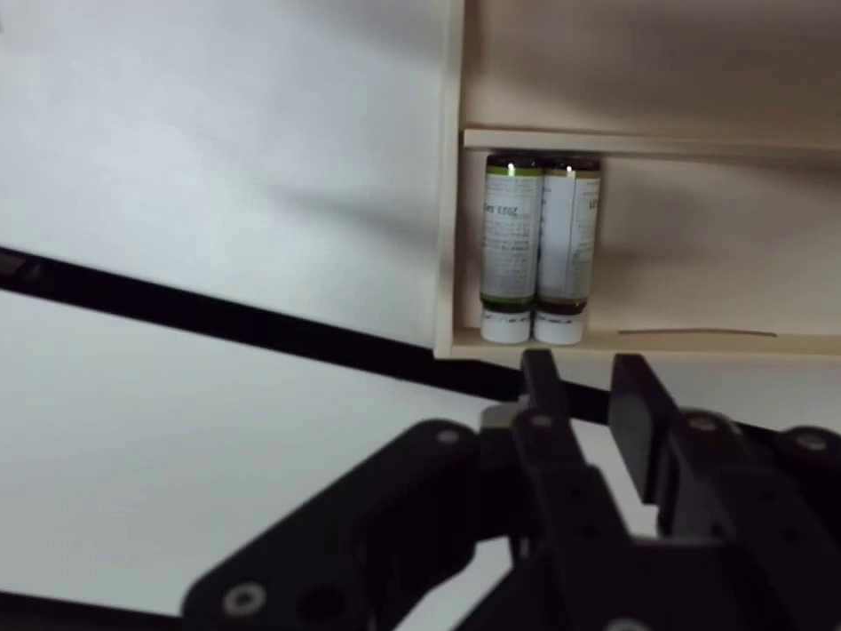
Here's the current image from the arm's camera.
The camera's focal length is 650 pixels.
- Looking at the bottle at (570, 192), how wide is it? (Unit: inches)
- 1 inch
- the depth at the bottle at (570, 192)?
1: 11 inches
2: 6 inches
- 1
- how long is the thing, the bottle at (570, 192)
1: 3 inches
2: 2 inches
- 1
